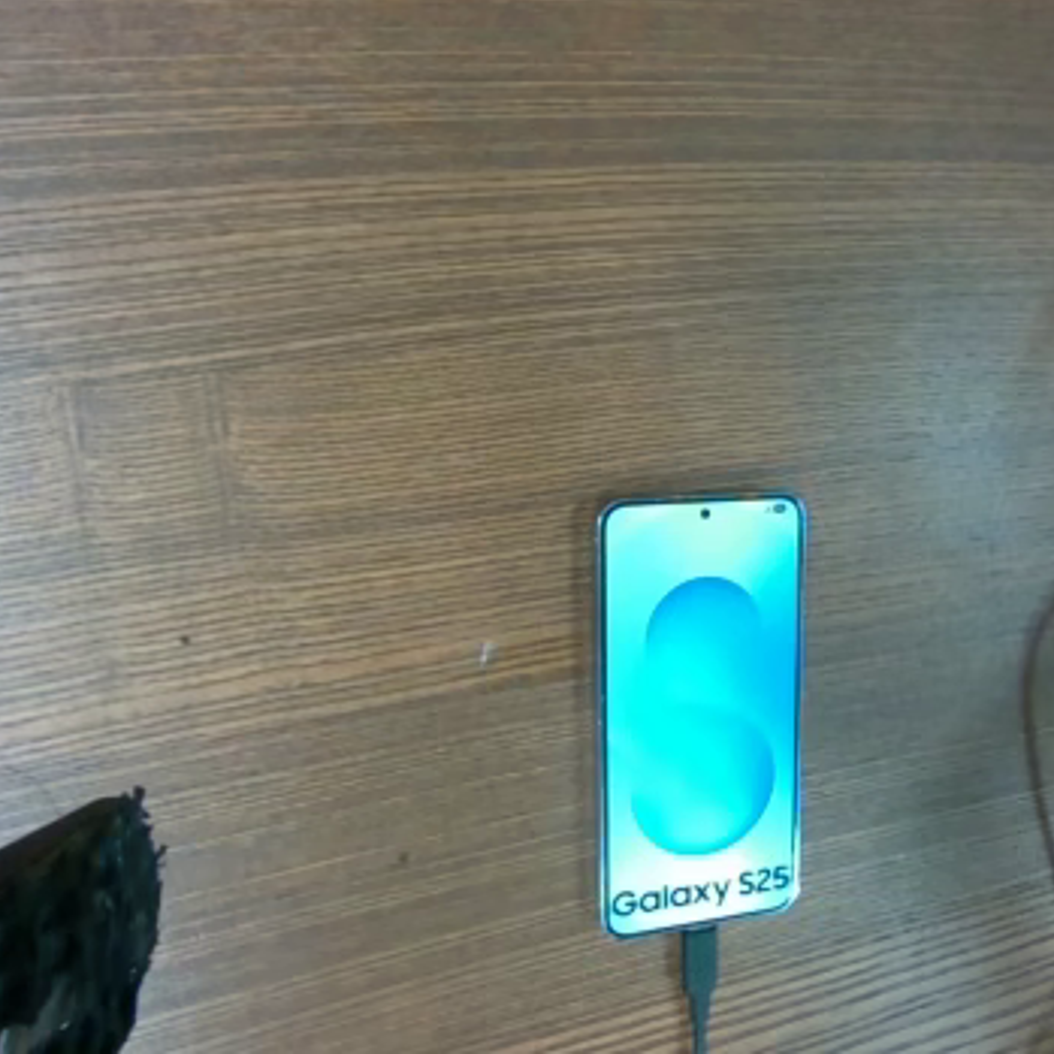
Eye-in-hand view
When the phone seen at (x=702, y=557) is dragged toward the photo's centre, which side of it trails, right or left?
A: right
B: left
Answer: A
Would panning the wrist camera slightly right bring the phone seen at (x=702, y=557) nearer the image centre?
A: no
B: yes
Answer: B
